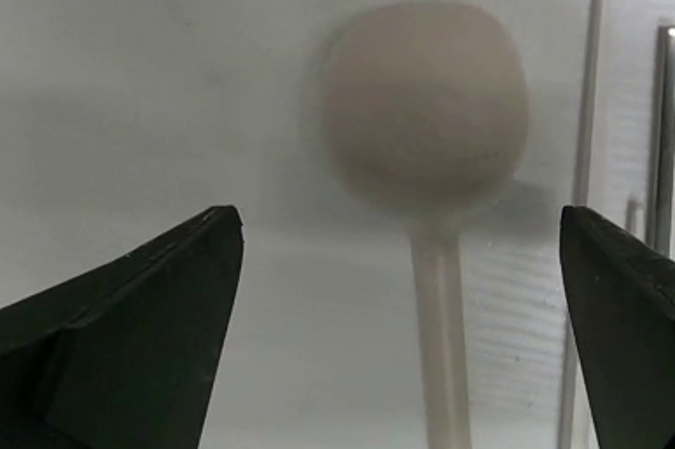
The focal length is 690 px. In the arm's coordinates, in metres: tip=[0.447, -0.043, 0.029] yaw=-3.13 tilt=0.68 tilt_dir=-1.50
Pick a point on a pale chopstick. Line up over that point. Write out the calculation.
Pale chopstick: pixel (593, 121)
Going straight down, the gripper lands at: (399, 206)
Gap right in the picture ≈ 0.044 m
Gap up in the picture ≈ 0.019 m
Picture right, in the arm's axes = (cos(yaw), sin(yaw)) = (cos(-3.13), sin(-3.13)) = (-1.000, -0.012)
Picture up, in the arm's axes = (-sin(yaw), cos(yaw)) = (0.012, -1.000)
Move = gap right · picture right + gap up · picture up = 0.044 · (-1.000, -0.012) + 0.019 · (0.012, -1.000) = (-0.044, -0.020) m
Goal = tip + move = (0.447, -0.043) + (-0.044, -0.020) = (0.403, -0.063) m
Length of the move = √((-0.044)² + (-0.020)²) = 0.048 m
Lined up before the move (within 0.02 m)? 0.048 ≥ 0.02, so no
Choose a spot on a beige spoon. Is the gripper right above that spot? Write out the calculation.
Beige spoon: pixel (427, 107)
Going straight down, the gripper lands at: (399, 206)
Gap right in the picture ≈ 0.007 m
Gap up in the picture ≈ 0.023 m
Picture right, in the arm's axes = (cos(yaw), sin(yaw)) = (cos(-3.13), sin(-3.13)) = (-1.000, -0.012)
Picture up, in the arm's axes = (-sin(yaw), cos(yaw)) = (0.012, -1.000)
Move = gap right · picture right + gap up · picture up = 0.007 · (-1.000, -0.012) + 0.023 · (0.012, -1.000) = (-0.007, -0.023) m
Goal = tip + move = (0.447, -0.043) + (-0.007, -0.023) = (0.440, -0.066) m
Length of the move = √((-0.007)² + (-0.023)²) = 0.024 m
Lined up (within 0.02 m)? 0.024 ≥ 0.02, so no
